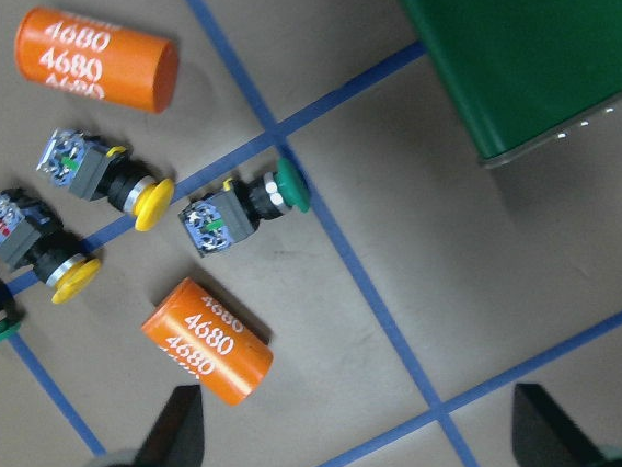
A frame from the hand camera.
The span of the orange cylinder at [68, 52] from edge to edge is 4.4 centimeters.
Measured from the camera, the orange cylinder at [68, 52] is 28.3 centimeters away.
